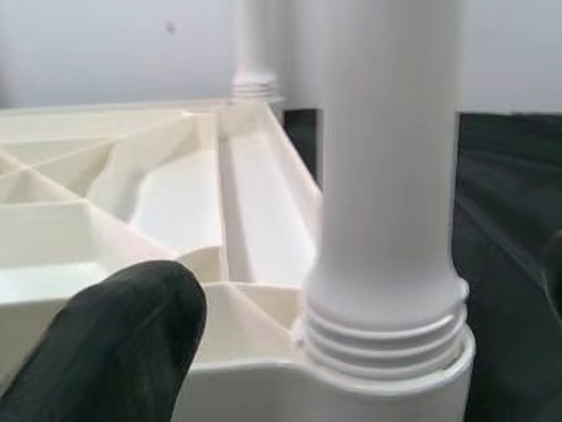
> Depth reading at the surface at (127, 343)?
a: 3.8 centimetres
b: 2.0 centimetres
c: 7.3 centimetres
c
> What's the camera's distance to the surface at (227, 78)?
a: 44.2 centimetres
b: 27.7 centimetres
c: 17.3 centimetres
d: 70.7 centimetres
d
> Say how far the surface at (281, 104) is from the surface at (379, 347).
a: 55.2 centimetres
b: 13.3 centimetres
c: 112.4 centimetres
d: 27.1 centimetres
a
